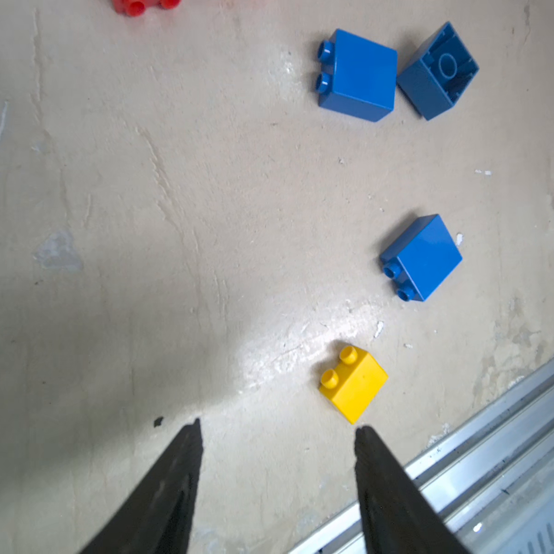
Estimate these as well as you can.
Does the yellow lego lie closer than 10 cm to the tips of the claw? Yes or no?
Yes.

